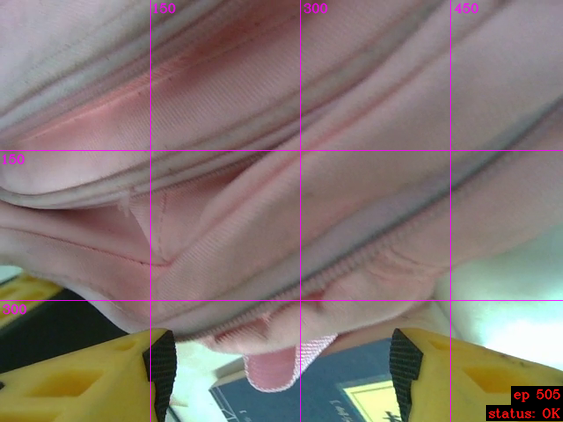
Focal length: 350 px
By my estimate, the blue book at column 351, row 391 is 13.4 cm from the camera.
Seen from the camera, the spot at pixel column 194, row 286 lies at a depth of 9.9 cm.
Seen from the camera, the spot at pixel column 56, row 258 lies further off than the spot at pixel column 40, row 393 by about 5.3 cm.
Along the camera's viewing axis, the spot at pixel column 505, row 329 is 10.9 cm out.
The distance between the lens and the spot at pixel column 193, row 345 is 19.3 cm.
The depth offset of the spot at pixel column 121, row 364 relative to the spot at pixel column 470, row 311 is -4.3 cm.
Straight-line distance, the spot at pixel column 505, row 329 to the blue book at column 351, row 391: 6.0 cm.
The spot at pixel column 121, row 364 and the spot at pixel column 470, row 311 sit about 10.4 cm from each other.
